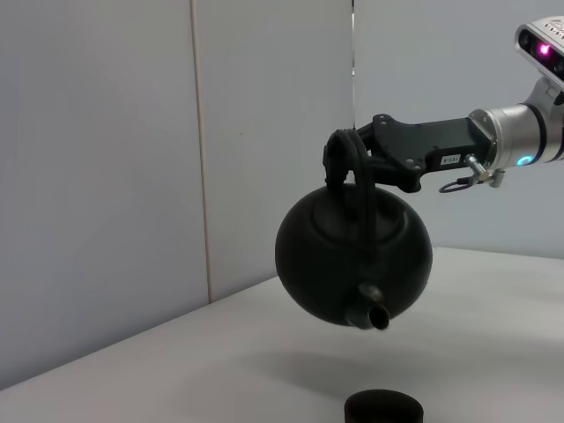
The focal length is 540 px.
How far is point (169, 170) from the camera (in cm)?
61.2
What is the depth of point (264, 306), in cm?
65.8
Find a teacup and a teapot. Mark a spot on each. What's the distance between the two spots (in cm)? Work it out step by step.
Teacup: pixel (382, 409), depth: about 37.9 cm
Teapot: pixel (352, 264), depth: about 37.6 cm
Difference across the image: about 10.4 cm
Depth difference = 37.9 - 37.6 = 0.3 cm
Distance = sqrt(difference across the image^2 + depth difference^2) = sqrt(10.4^2 + 0.3^2) = 10.4 cm
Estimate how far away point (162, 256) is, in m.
0.613
